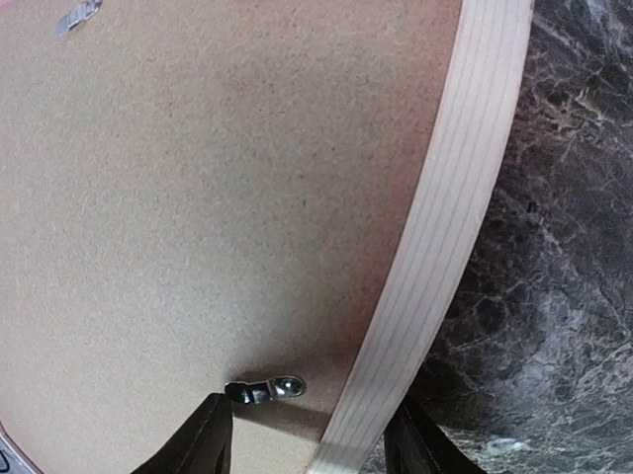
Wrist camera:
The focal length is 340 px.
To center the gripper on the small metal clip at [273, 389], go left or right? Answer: Left, as far as I can tell.
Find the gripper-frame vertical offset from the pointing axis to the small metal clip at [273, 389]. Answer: Just 4 mm up.
